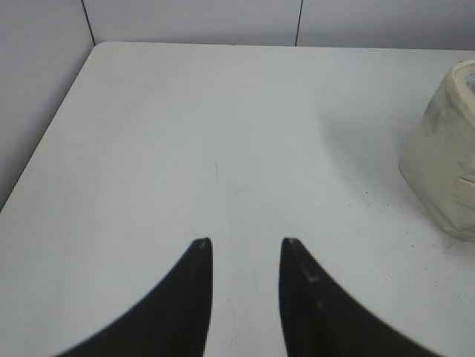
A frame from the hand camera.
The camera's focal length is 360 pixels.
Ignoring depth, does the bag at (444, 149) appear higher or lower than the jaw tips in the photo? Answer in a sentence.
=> The bag at (444, 149) is higher in the photo.
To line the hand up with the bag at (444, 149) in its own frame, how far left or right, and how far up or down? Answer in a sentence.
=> Shift 20.9 centimeters right and 4.8 centimeters down.
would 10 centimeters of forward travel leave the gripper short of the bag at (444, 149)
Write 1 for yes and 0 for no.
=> 1
